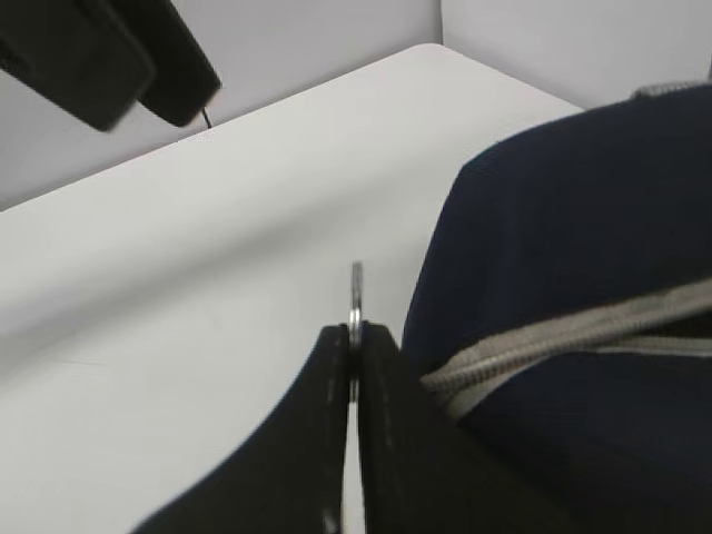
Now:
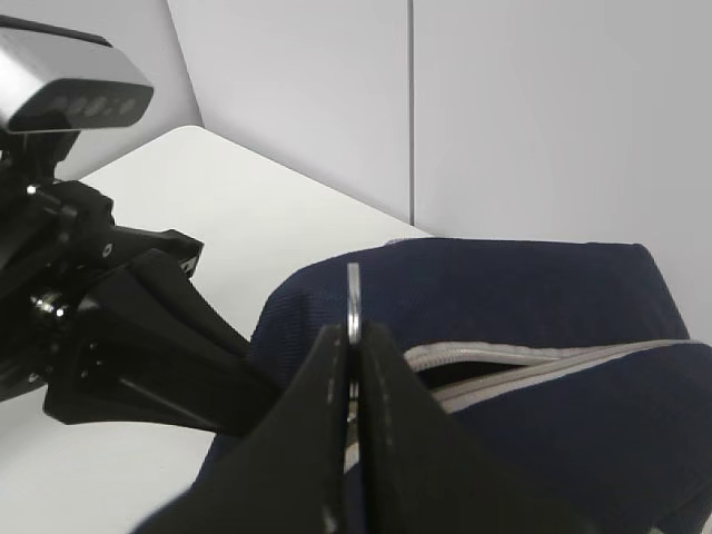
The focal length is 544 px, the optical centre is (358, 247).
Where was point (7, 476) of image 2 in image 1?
[235, 323]
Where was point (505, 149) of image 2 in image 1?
out of view
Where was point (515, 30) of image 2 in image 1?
out of view
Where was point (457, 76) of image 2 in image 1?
out of view
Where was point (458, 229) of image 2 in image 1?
out of view
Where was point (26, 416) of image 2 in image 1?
[257, 277]
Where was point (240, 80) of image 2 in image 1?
out of view
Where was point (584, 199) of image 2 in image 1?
out of view
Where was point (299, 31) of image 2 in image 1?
out of view
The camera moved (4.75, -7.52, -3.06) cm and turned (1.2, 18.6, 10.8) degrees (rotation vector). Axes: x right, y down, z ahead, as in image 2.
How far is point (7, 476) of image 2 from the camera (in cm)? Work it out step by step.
In image 1: (235, 323)
Lens distortion: small
Without the rotation = (235, 323) rotated by (-1.2, -18.6, -10.8) degrees = (48, 389)
Parallax in y = 389 - 476 = -87 px
Pixels from centre = 389 - 247 = 142 px
Depth = (focal length * move down - pixels from centre * move ahead) / parallax = (544 * (-7.52) - 142 * (-3.06)) / (-87) = (-4090.88 - (-434.52)) / (-87) = -3656.36 / (-87) = 42.0 cm
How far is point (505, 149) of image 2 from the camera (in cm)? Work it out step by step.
In image 1: out of view, so can't triangulate
Depth ≈ 46.3 cm
